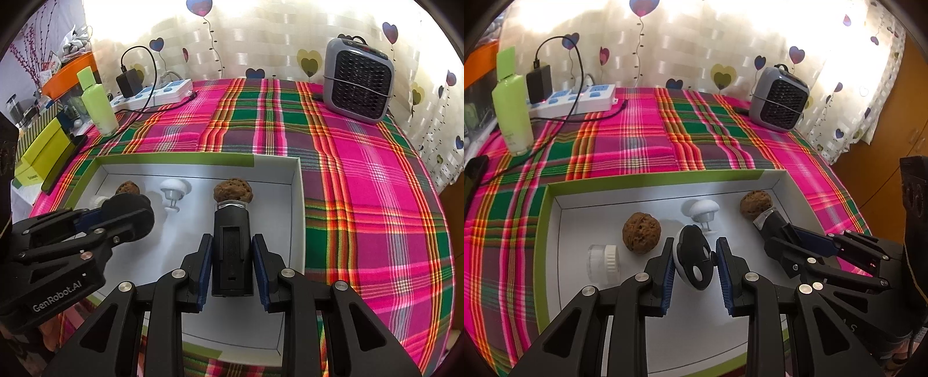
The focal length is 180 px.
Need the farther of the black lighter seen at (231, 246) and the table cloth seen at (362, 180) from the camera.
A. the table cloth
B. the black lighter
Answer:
A. the table cloth
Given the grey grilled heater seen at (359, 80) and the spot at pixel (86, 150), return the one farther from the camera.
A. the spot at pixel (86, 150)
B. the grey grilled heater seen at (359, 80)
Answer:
A. the spot at pixel (86, 150)
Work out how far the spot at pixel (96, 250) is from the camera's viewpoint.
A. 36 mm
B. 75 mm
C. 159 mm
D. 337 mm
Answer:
B. 75 mm
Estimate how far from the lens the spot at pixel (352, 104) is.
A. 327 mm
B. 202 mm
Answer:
B. 202 mm
